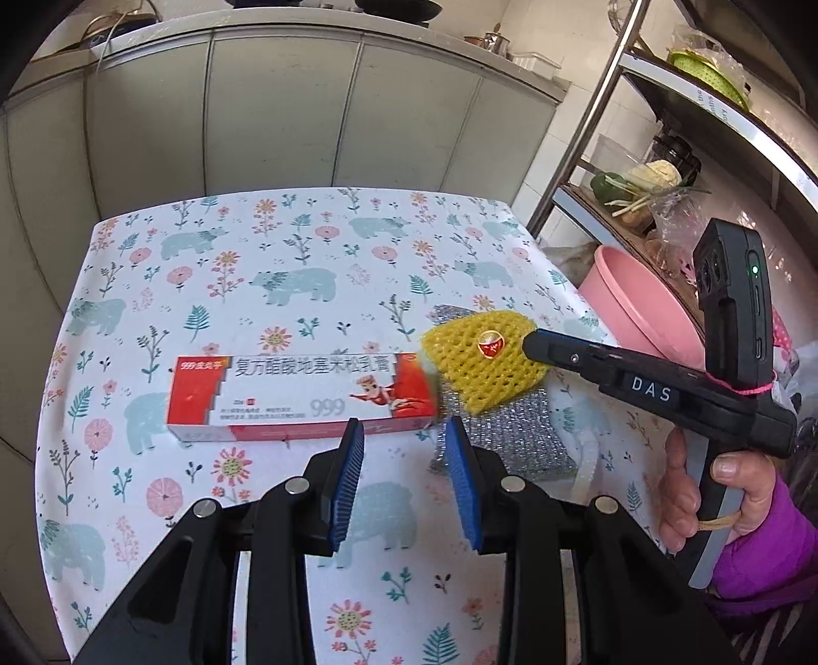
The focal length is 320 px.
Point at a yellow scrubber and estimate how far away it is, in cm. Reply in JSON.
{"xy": [486, 375], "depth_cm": 18.5}
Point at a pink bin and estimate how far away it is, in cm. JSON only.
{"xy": [629, 301], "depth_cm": 28.0}
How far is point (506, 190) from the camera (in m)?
1.139
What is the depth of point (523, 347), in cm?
19.6
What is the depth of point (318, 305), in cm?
21.5
